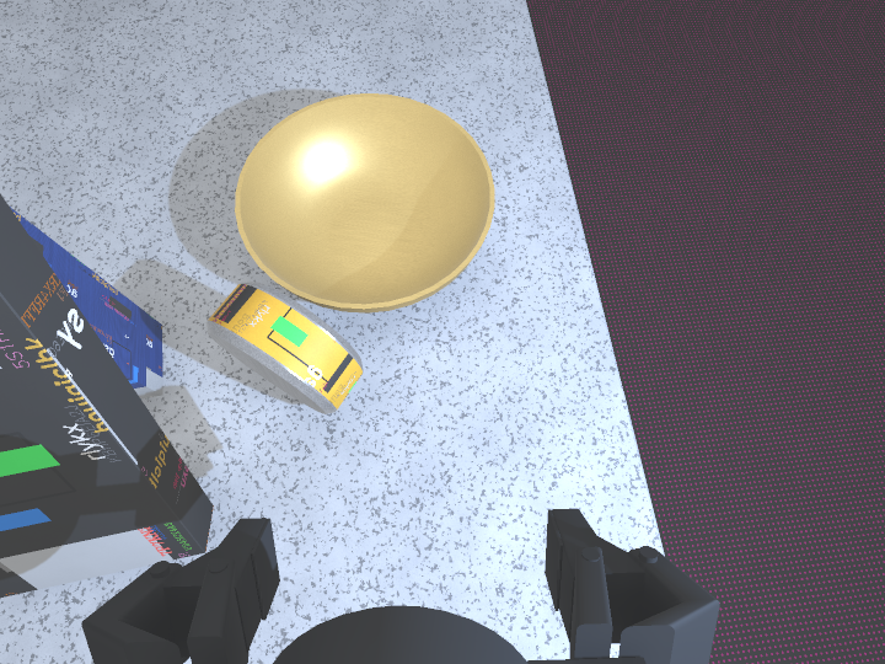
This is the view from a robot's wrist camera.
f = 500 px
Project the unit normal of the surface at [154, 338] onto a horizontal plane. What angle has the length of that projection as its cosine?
0 degrees
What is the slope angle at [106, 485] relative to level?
61 degrees
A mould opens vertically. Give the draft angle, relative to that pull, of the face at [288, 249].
45 degrees
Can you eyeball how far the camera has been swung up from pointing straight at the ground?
21 degrees
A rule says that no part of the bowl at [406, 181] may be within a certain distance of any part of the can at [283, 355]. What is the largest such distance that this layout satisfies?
1.0 cm
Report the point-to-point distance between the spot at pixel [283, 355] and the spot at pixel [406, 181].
18.4 cm
